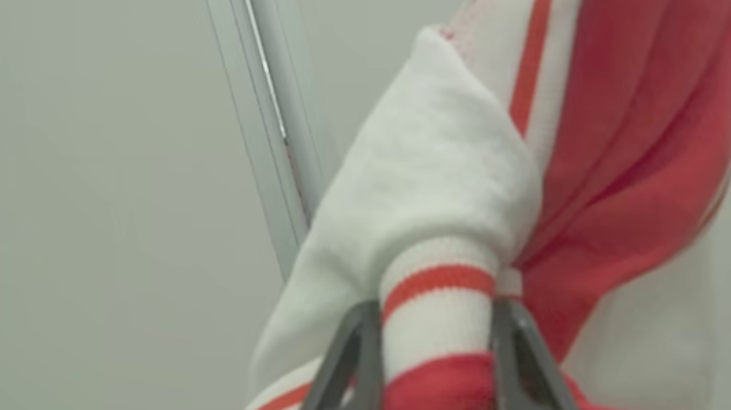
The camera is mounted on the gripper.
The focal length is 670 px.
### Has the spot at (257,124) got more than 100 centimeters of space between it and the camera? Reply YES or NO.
NO

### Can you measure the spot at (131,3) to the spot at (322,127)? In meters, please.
0.160 meters

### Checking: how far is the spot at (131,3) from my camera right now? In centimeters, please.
52.3 centimeters

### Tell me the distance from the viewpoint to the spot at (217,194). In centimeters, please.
51.2 centimeters

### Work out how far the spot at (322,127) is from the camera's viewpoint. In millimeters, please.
539 millimeters

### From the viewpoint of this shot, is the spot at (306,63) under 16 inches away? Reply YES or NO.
NO

